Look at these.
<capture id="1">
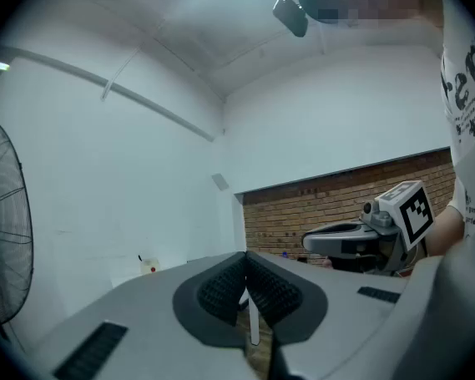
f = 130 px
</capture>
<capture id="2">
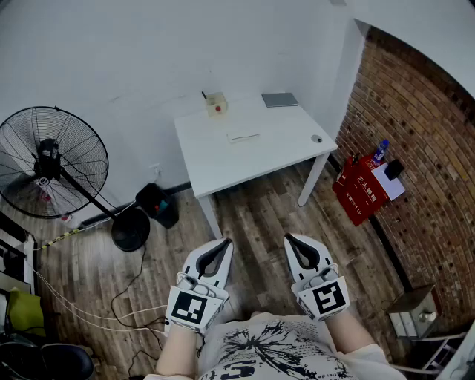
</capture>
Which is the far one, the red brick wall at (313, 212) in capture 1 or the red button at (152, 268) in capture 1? the red brick wall
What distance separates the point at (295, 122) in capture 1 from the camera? 1.32m
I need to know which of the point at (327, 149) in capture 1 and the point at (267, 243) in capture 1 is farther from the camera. the point at (267, 243) in capture 1
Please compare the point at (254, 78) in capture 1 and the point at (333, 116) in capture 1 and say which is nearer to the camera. the point at (333, 116) in capture 1
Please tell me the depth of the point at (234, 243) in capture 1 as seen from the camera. 1.40m
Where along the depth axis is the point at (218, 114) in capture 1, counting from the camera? 1.88m
